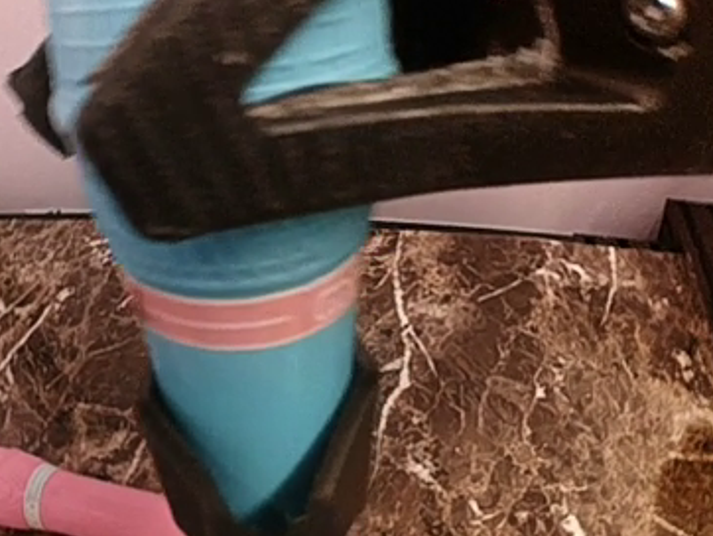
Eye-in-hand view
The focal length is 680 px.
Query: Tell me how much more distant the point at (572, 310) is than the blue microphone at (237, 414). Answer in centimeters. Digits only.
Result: 36.1
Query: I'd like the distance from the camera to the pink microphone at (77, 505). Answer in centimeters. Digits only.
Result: 30.9
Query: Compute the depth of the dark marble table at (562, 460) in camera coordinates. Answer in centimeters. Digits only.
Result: 35.9
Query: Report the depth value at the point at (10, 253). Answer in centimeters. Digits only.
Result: 54.7
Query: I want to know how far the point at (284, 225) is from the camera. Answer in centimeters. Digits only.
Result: 8.0
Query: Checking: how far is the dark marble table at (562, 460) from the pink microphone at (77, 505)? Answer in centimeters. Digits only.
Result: 26.4
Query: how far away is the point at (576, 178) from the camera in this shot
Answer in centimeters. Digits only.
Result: 7.6
